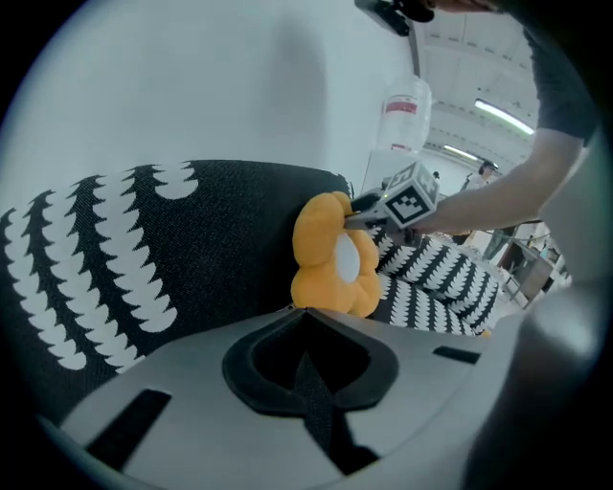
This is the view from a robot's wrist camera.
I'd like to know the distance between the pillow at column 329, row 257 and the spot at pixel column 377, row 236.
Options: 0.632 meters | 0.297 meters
0.297 meters
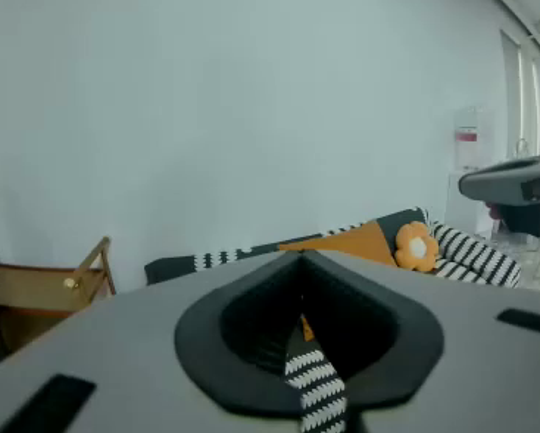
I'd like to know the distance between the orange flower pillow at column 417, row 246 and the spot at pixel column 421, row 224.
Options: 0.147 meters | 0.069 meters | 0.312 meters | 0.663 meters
0.147 meters
